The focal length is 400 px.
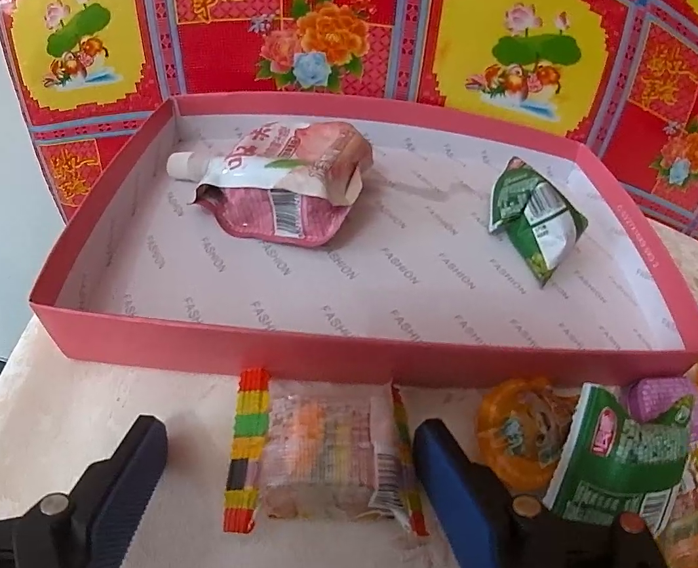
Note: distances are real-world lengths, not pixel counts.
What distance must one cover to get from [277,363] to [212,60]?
201 millimetres

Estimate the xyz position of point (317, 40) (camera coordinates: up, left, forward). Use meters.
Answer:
(0.144, 0.013, 0.206)

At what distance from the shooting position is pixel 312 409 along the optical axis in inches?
4.17

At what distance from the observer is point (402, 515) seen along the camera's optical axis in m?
0.09

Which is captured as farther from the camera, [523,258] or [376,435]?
[523,258]

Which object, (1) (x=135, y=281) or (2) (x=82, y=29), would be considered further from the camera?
(2) (x=82, y=29)

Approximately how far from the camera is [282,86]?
0.23m

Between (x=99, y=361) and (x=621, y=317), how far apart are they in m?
0.24

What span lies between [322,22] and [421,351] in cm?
19.4

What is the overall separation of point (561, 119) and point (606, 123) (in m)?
0.04

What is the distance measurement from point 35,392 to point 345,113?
0.721ft

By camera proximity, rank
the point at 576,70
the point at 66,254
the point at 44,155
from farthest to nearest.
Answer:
the point at 44,155, the point at 576,70, the point at 66,254

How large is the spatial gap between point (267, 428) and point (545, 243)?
0.15 m

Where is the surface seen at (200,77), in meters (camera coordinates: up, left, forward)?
(0.135, 0.090, 0.221)

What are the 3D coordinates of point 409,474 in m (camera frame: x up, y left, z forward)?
(-0.052, -0.018, 0.102)

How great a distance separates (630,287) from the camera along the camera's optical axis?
7.43 inches

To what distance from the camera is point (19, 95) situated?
21.1 centimetres

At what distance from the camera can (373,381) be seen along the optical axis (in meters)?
0.13

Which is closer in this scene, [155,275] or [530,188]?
[155,275]

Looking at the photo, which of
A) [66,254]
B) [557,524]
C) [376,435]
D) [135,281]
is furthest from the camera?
[135,281]

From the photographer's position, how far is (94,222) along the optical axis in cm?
14.2

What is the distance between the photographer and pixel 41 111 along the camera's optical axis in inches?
8.72

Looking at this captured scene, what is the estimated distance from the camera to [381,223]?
190mm
